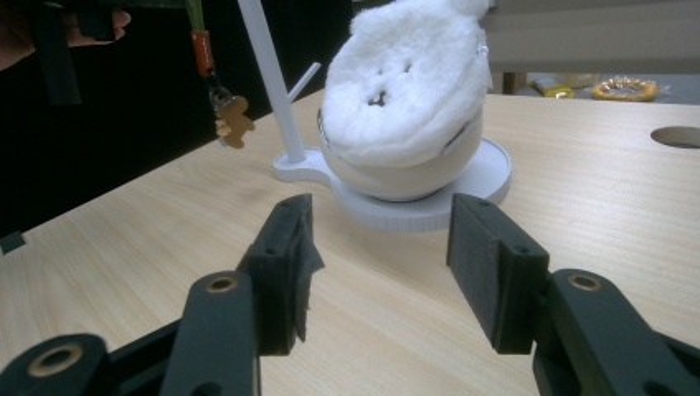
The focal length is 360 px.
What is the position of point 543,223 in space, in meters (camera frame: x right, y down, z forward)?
(0.147, 0.019, 0.269)

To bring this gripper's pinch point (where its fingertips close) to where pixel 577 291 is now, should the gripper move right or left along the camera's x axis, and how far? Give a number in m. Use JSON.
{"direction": "right", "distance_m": 0.032}

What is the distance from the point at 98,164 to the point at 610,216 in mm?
776

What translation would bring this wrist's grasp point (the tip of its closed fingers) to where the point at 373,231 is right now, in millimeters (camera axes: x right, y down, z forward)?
(12, 22, 187)

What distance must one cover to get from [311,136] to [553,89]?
2.14 meters

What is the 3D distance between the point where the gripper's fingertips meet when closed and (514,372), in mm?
131

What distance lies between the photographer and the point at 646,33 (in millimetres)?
1239

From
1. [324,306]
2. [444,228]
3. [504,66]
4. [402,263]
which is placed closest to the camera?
[324,306]

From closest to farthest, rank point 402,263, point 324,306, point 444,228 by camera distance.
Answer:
point 324,306 < point 402,263 < point 444,228

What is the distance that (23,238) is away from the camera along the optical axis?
1.333 ft

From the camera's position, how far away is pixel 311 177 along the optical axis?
1.292 ft

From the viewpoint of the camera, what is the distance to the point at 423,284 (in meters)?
0.24

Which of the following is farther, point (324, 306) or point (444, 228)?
point (444, 228)

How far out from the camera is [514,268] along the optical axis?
0.231ft

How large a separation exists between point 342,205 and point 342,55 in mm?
130

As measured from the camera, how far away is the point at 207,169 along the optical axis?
47.7cm

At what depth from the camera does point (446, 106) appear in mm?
208

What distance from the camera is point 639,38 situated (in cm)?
126.0

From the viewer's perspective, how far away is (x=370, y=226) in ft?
1.00

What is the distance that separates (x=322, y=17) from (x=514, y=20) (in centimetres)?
82.3

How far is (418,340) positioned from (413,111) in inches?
5.32

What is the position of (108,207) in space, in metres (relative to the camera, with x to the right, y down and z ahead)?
(-0.295, 0.011, 0.436)

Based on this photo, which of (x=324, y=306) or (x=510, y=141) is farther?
(x=510, y=141)

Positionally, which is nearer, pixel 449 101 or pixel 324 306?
pixel 449 101

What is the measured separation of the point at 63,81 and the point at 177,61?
0.45 m

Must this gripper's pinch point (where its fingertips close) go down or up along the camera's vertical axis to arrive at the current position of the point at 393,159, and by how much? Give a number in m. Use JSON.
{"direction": "up", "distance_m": 0.031}

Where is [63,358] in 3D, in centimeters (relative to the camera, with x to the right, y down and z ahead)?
(-4.2, 2.4, 5.3)
